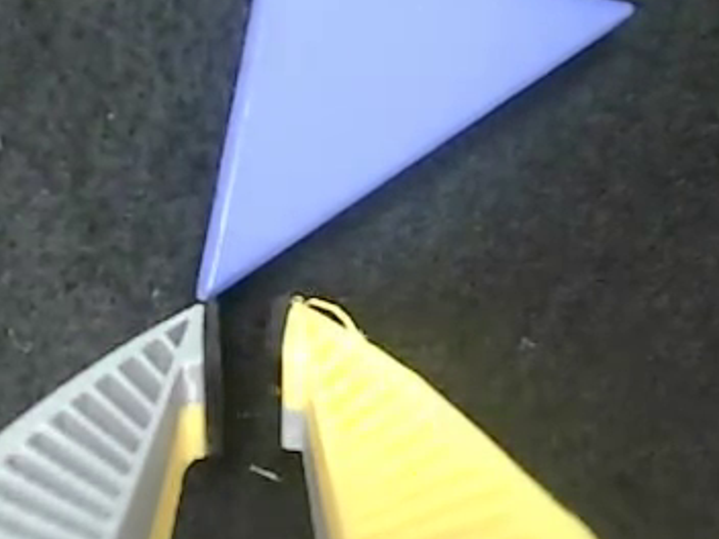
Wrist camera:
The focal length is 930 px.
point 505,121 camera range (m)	0.129
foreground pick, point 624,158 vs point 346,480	point 346,480
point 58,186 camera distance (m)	0.119
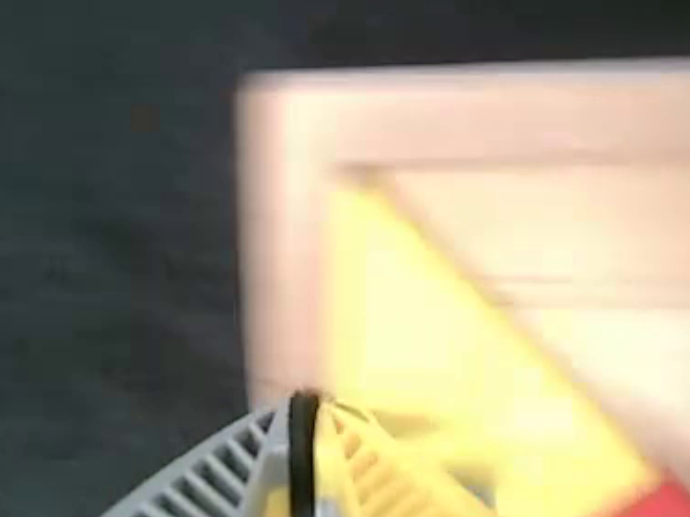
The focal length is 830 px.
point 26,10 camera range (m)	0.108
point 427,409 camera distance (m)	0.123
